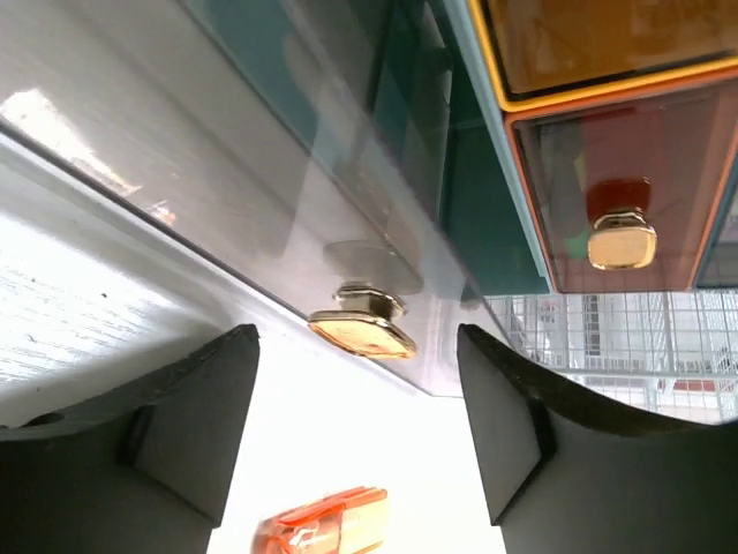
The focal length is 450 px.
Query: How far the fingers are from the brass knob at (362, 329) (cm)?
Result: Approx. 1.1 cm.
